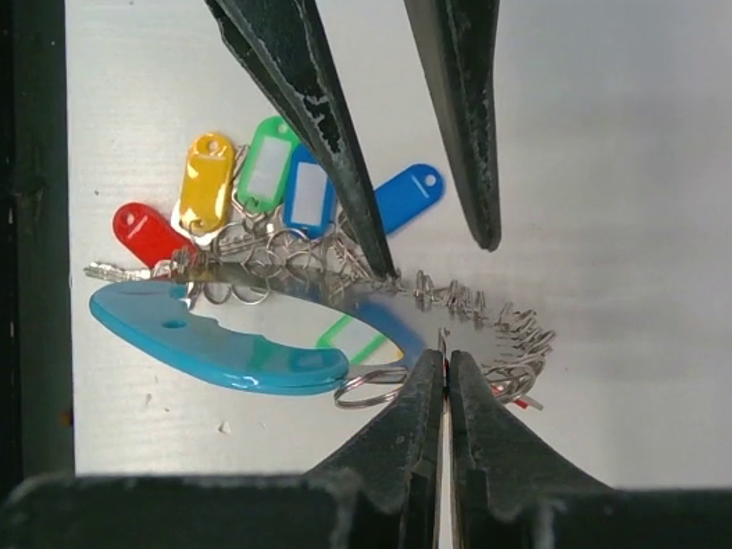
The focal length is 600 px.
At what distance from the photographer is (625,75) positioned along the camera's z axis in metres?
0.30

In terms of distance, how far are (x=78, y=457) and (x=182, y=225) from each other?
0.12 metres

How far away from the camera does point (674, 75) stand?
0.30 meters

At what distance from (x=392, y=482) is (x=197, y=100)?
10.96 inches

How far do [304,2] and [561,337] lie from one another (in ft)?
0.76

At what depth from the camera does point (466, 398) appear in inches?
4.15

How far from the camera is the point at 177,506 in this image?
34mm

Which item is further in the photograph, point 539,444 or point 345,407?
point 345,407

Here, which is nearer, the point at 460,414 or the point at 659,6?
the point at 460,414

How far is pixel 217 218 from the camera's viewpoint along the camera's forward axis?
1.000 ft

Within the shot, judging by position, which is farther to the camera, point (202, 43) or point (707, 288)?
point (202, 43)

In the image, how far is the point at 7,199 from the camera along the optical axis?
323mm

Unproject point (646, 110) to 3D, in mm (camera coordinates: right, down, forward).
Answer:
(148, -87, 299)

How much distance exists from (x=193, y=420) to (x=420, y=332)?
4.64 inches

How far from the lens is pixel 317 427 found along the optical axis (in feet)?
0.98

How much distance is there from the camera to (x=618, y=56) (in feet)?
0.99

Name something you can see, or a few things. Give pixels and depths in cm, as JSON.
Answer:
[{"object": "turquoise segment", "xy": [213, 349], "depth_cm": 17.2}]

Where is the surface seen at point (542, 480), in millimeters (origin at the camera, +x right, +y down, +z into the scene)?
(22, 26, 71)
